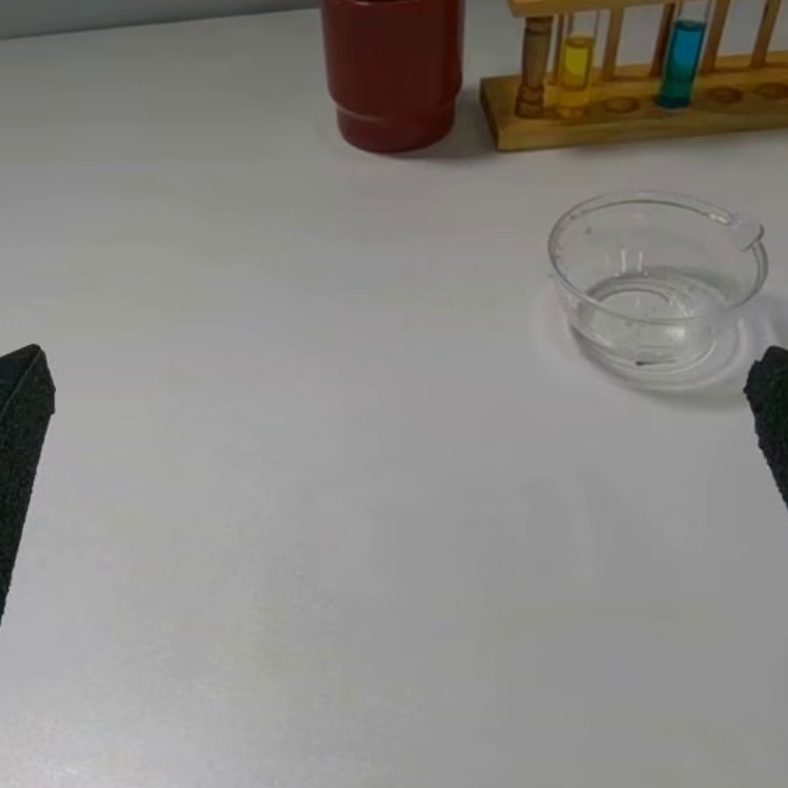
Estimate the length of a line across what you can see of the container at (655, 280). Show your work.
True span ≈ 8.9 cm
Edges: (549, 263), (746, 312)
Apparent span = √((746 − 549)² + (312 − 263)²) = 203 px
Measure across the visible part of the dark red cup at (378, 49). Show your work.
True span ≈ 7.2 cm
Edges: (326, 56), (462, 40)
Apparent span = √((462 − 326)² + (56 − 40)²) = 137 px
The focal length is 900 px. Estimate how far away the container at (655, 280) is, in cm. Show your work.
Distance = focal length × true span ÷ apparent span = 900 × 8.9 ÷ 203 = 39.5 cm
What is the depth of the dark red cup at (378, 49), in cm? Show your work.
Distance = focal length × true span ÷ apparent span = 900 × 7.2 ÷ 137 = 47.3 cm
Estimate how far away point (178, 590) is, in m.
0.326
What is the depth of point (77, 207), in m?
0.496
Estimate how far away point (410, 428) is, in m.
0.370
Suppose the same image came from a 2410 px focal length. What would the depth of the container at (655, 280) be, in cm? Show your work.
Distance = focal length × true span ÷ apparent span = 2410 × 8.9 ÷ 203 = 105.7 cm
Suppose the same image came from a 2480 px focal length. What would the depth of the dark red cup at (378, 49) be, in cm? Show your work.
Distance = focal length × true span ÷ apparent span = 2480 × 7.2 ÷ 137 = 130.3 cm
